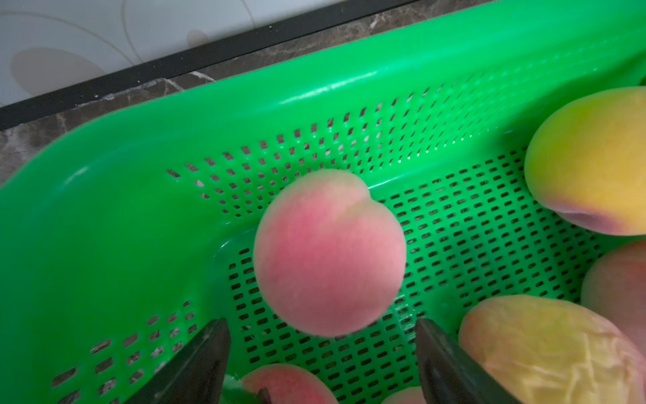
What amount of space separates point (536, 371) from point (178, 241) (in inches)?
7.28

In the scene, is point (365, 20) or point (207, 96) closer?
point (207, 96)

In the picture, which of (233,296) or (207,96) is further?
(233,296)

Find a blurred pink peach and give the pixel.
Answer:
(328, 252)

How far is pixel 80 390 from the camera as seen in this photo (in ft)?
0.259

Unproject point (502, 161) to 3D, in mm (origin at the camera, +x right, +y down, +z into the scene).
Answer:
(144, -29, 180)

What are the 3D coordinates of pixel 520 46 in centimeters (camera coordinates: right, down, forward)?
(8.2, -6.0, 9.3)

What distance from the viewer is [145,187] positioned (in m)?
0.086

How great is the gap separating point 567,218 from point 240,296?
23.2 centimetres

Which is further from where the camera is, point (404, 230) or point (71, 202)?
point (404, 230)

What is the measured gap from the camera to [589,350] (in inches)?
4.01

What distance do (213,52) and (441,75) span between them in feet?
0.642

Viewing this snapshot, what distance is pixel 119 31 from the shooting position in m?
0.174

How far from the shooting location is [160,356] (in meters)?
0.112

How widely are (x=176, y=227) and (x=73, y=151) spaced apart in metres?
0.051

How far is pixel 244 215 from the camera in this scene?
145 mm

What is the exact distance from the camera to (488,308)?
13.9 centimetres

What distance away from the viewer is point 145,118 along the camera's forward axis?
73 mm
